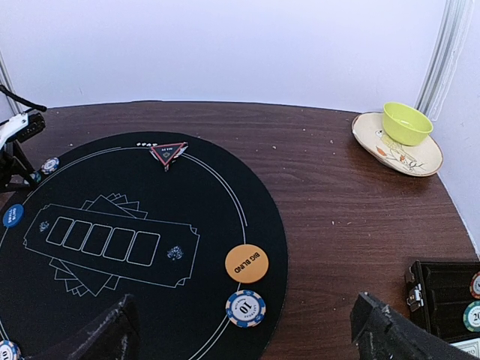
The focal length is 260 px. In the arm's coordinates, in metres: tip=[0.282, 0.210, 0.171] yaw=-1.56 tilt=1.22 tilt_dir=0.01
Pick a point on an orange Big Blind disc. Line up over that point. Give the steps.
Orange Big Blind disc: pixel (245, 263)
Going straight down, the gripper lands at: (247, 356)
Error right in the picture ~ -0.001 m
Error up in the picture ~ 0.104 m
Picture right, in the arm's axes = (cos(yaw), sin(yaw)) = (cos(-1.56), sin(-1.56)) = (0.011, -1.000)
Picture up, in the arm's axes = (-sin(yaw), cos(yaw)) = (1.000, 0.011)
Move = error right * picture right + error up * picture up = -0.001 * (0.011, -1.000) + 0.104 * (1.000, 0.011) = (0.104, 0.002) m
Target = tip + move = (0.282, 0.210) + (0.104, 0.002) = (0.386, 0.212) m
Length of the move = sqrt(0.104**2 + 0.002**2) = 0.104 m
Lined up already (within 0.02 m)? 0.104 >= 0.02, so no
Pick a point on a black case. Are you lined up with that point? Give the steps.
Black case: pixel (439, 281)
Going straight down, the gripper lands at: (247, 356)
Error right in the picture ~ 0.228 m
Error up in the picture ~ 0.046 m
Picture right, in the arm's axes = (cos(yaw), sin(yaw)) = (cos(-1.56), sin(-1.56)) = (0.011, -1.000)
Picture up, in the arm's axes = (-sin(yaw), cos(yaw)) = (1.000, 0.011)
Move = error right * picture right + error up * picture up = 0.228 * (0.011, -1.000) + 0.046 * (1.000, 0.011) = (0.049, -0.227) m
Target = tip + move = (0.282, 0.210) + (0.049, -0.227) = (0.331, -0.017) m
Length of the move = sqrt(0.049**2 + (-0.227)**2) = 0.232 m
Lined up (within 0.02 m)? 0.232 >= 0.02, so no
